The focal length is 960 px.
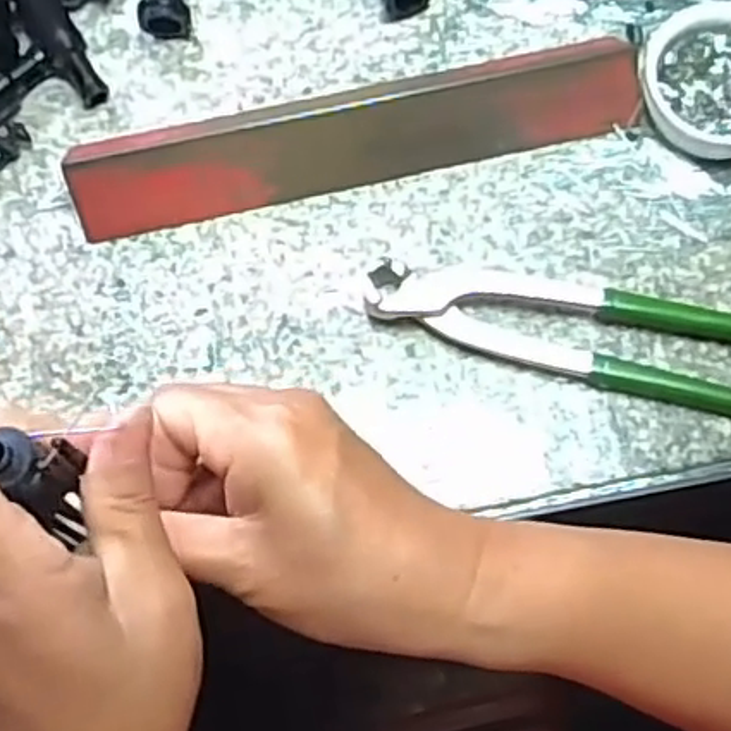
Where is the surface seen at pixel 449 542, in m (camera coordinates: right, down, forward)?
(0.026, 0.055, 0.295)

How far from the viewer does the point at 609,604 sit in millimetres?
291

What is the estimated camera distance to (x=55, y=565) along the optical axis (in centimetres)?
24.2

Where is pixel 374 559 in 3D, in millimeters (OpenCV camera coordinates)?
(3, 58, 283)

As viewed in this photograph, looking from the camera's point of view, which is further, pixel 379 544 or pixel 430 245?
pixel 430 245

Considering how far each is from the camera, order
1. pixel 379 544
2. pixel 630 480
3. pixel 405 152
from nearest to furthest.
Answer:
1. pixel 379 544
2. pixel 630 480
3. pixel 405 152

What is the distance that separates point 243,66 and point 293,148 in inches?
2.54

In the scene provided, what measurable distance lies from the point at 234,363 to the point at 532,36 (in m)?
0.22

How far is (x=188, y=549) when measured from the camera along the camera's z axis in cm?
29.6

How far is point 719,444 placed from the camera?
41.3 cm

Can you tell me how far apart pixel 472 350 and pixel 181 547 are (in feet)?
0.59

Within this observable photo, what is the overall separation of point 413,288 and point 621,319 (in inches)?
3.74

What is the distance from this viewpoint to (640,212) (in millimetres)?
454

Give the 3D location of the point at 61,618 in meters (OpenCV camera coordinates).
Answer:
(-0.075, 0.063, 0.240)

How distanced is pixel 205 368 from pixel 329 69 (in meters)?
0.16

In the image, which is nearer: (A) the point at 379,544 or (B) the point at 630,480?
(A) the point at 379,544

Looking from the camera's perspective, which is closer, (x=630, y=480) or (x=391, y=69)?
(x=630, y=480)

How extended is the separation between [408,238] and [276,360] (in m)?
0.08

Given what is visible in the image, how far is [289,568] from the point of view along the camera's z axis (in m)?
0.28

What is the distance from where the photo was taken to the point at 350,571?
28.1 centimetres

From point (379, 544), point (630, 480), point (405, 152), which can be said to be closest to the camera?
point (379, 544)

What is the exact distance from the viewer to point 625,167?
461 millimetres

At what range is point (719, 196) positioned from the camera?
454mm
